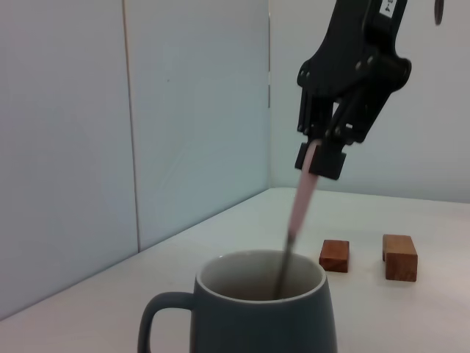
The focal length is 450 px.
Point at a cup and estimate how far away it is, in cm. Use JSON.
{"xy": [237, 318], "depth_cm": 23.8}
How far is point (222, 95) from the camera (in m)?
0.703
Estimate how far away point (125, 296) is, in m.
0.441
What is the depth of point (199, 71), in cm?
64.1
